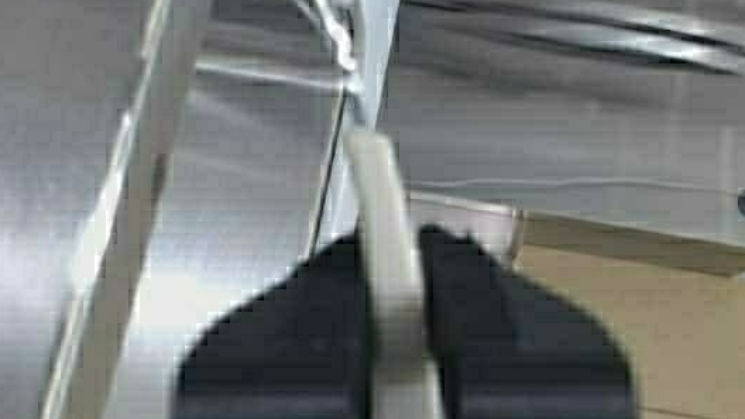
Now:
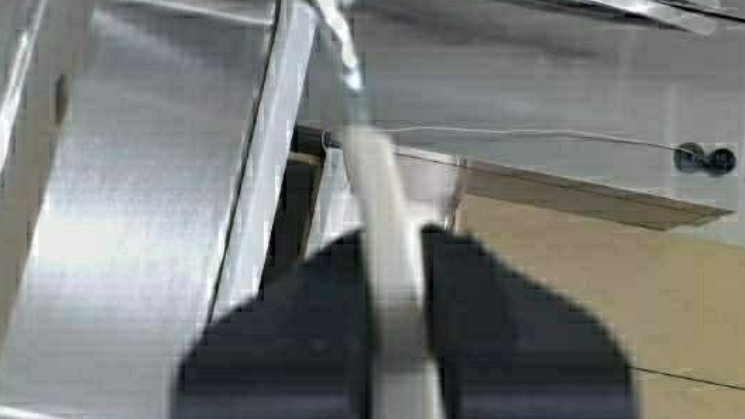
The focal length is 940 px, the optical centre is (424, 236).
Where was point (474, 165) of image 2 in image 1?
[530, 216]
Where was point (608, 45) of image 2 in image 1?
[663, 93]
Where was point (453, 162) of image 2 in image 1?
[509, 214]
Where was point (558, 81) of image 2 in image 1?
[613, 130]
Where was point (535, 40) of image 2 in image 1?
[589, 90]
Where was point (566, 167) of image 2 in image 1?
[625, 215]
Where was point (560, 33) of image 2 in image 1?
[614, 82]
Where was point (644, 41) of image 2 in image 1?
[699, 87]
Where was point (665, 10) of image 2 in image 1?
[721, 55]
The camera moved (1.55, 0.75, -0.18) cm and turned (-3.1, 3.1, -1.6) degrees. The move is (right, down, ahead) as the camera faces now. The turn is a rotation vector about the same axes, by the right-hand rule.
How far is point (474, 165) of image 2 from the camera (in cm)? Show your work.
Match in image 1: (530, 216)
Lens distortion: small
With the camera's turn undone = (530, 216) rotated by (3.1, -3.1, 1.6) degrees = (480, 167)
Shift in x = 480 - 474 = 6 px, too small to triangulate
Estimated depth ~ 202.2 cm
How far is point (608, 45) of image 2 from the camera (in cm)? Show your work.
Match in image 1: (663, 93)
Lens distortion: small
With the camera's turn undone = (663, 93) rotated by (3.1, -3.1, 1.6) degrees = (616, 49)
Shift in x = 616 - 608 = 8 px, too small to triangulate
Estimated depth ~ 202.1 cm
